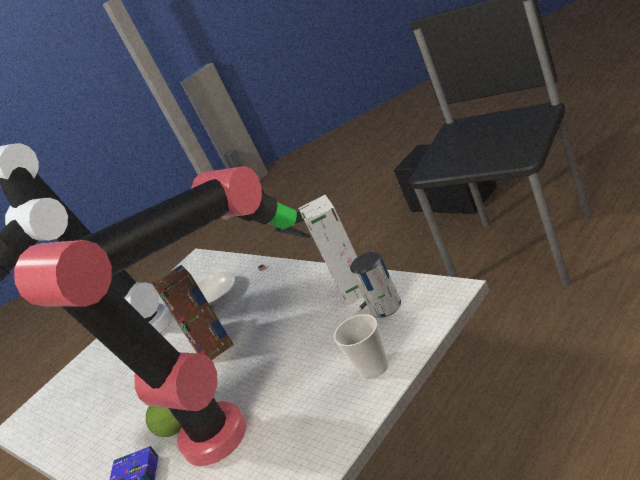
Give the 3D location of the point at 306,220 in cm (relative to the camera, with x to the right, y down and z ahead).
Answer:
(-2.7, -3.9, 147.5)

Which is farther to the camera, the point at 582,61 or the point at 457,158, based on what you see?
the point at 582,61

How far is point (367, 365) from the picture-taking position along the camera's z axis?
1.327 metres

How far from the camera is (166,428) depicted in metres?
1.412

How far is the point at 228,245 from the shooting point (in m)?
3.658

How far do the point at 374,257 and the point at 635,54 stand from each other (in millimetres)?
2714

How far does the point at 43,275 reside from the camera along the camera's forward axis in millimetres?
1090

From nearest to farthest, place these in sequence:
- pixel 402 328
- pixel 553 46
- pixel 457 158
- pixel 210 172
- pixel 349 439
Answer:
1. pixel 349 439
2. pixel 402 328
3. pixel 210 172
4. pixel 457 158
5. pixel 553 46

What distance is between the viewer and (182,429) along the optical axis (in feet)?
4.576

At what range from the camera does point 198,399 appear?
4.213 feet

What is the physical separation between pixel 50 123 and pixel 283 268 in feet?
8.432

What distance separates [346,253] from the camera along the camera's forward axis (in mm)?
1523

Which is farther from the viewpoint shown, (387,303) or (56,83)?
(56,83)

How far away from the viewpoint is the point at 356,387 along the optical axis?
4.421 ft

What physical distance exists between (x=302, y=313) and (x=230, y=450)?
15.01 inches

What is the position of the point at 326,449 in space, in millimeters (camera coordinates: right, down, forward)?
(11, 353, 1249)

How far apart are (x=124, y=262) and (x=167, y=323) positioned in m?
0.618
